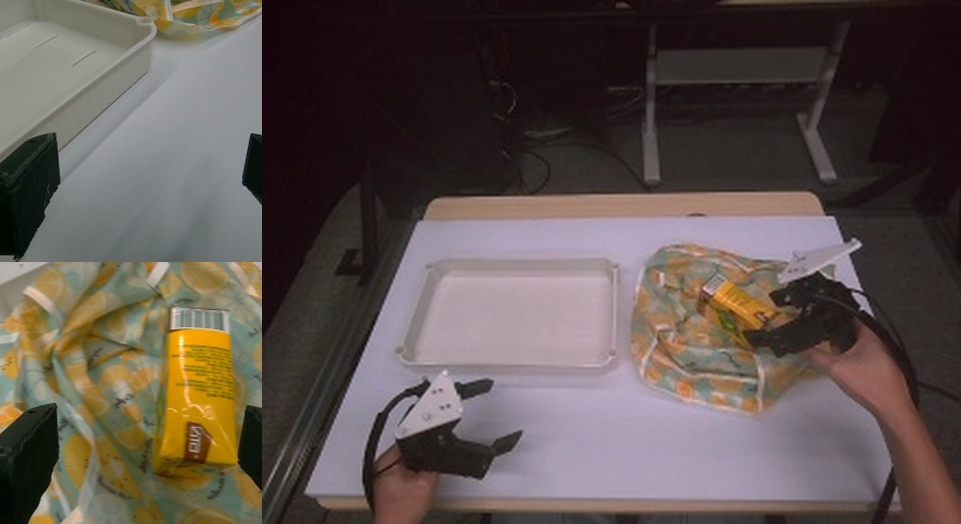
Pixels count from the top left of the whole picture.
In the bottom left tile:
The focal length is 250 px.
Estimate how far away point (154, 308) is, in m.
0.23
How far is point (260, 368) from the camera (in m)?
0.20
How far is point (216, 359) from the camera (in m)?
0.15
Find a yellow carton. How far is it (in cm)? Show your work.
Location: (198, 388)
Endpoints: (166, 390), (235, 395)
Span in pixels = √((235 - 166)² + (395 - 390)²) = 69 px
Actual span ≈ 4.1 cm
Depth = focal length × actual span / span in pixels = 250 × 4.1 / 69 = 14.9 cm
